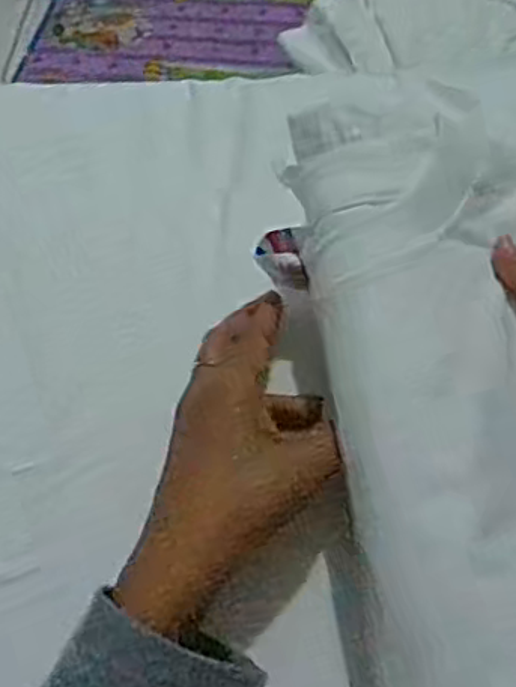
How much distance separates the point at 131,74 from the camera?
122.8 centimetres

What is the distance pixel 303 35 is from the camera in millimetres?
1026

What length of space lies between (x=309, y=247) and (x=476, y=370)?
9.6cm

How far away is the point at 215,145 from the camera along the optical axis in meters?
0.520

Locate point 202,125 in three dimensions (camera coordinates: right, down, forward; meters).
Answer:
(-0.035, -0.136, 0.528)

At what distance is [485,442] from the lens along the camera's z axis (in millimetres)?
367

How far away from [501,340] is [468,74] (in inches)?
26.05

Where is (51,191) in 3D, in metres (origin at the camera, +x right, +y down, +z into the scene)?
(-0.126, -0.093, 0.514)

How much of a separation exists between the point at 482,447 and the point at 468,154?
0.501ft

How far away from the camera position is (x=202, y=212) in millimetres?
503

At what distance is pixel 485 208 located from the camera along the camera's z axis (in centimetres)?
43.0

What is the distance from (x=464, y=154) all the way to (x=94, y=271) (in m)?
0.215

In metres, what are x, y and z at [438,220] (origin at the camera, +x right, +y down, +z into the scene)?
(0.086, -0.059, 0.408)

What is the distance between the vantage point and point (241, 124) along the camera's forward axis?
52.3cm

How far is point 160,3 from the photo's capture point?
133.1 cm

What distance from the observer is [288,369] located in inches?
17.23
